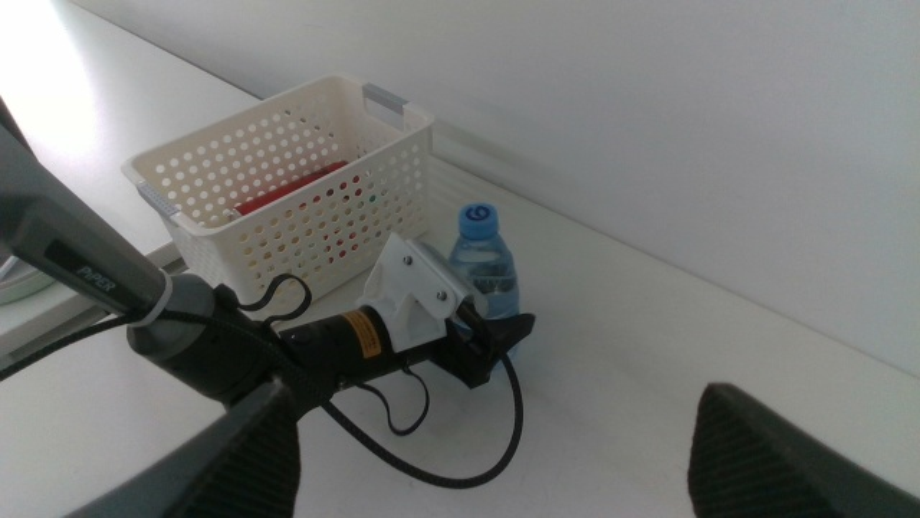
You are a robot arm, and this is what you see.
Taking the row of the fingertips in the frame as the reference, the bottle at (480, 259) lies above it.
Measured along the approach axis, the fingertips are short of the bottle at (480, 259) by 15.2 in.
